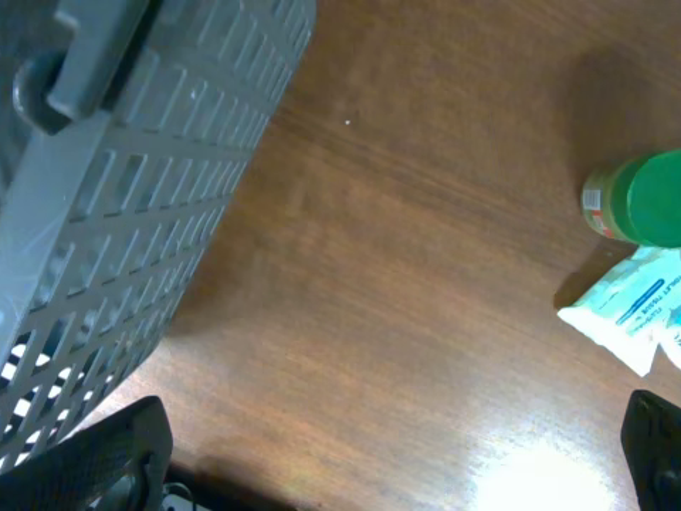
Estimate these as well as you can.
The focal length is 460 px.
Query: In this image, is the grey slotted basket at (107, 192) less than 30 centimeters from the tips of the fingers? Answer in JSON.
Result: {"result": true}
